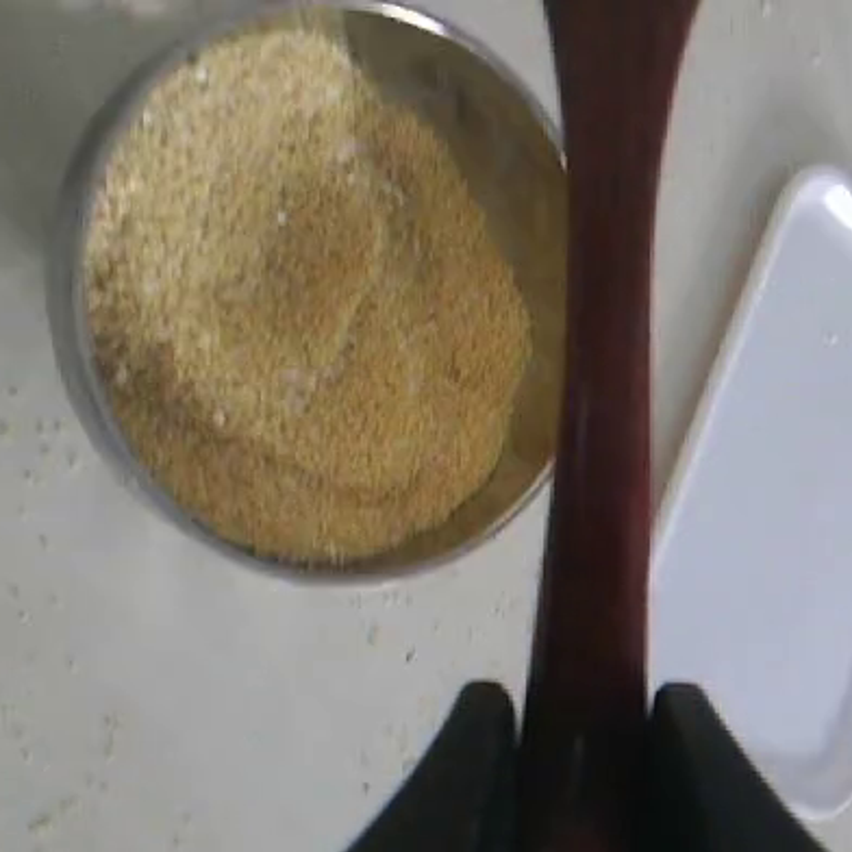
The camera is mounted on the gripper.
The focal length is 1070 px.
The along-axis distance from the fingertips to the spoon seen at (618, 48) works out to 1.0 centimetres.
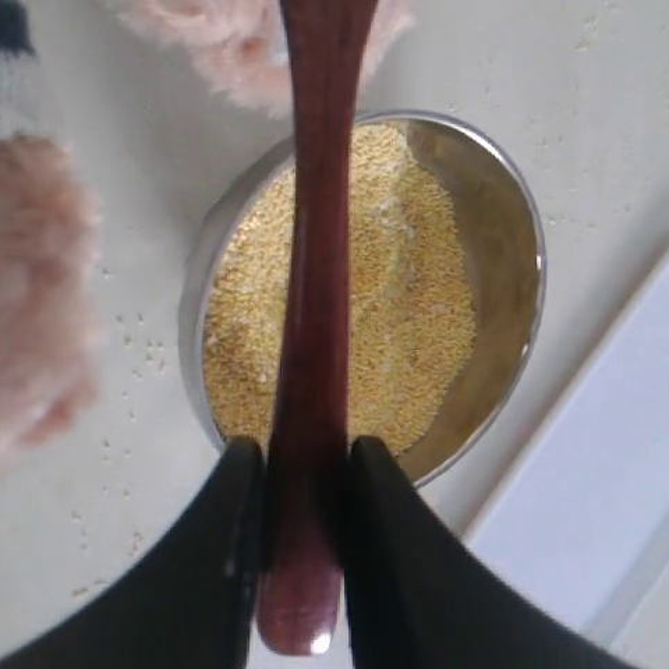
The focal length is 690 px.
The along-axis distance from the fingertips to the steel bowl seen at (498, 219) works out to 14.4 centimetres.
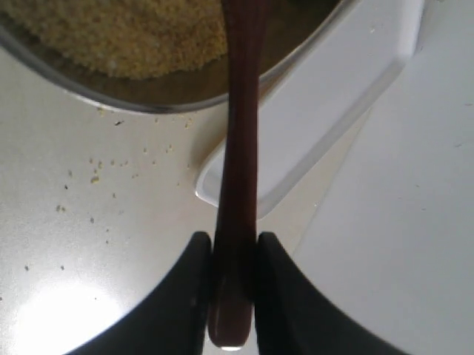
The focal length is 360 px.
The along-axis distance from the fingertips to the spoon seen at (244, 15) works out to 0.9 centimetres.
